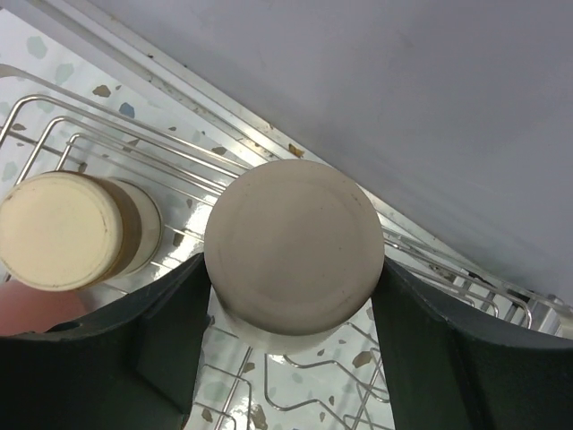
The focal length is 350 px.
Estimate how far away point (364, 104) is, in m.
0.22
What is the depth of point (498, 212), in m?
0.25
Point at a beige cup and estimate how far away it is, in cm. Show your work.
Pixel: (76, 230)
Endpoints: (81, 174), (81, 287)
Size in the image = 287 - 174 = 113 px
True size ≈ 6.1 cm
Distance = focal length * true size / size in the image = 350 * 6.1 / 113 = 18.9 cm
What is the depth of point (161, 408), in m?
0.09
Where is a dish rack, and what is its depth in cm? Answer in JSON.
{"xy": [331, 385], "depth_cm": 31.9}
